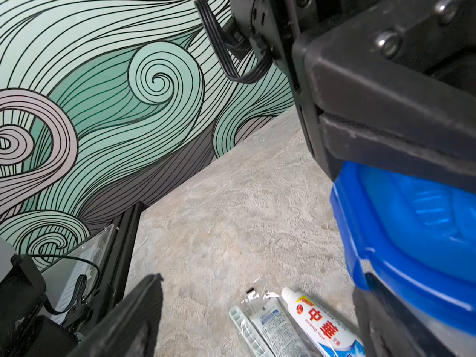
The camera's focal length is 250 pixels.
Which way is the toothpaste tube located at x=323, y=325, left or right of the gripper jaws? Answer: Right
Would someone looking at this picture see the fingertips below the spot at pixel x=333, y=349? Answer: No
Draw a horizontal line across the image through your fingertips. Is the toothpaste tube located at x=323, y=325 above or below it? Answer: Below
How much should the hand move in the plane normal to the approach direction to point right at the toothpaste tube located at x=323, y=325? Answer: 5.1 cm to the right; 11.2 cm down
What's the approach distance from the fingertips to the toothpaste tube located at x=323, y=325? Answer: Around 5.1 cm
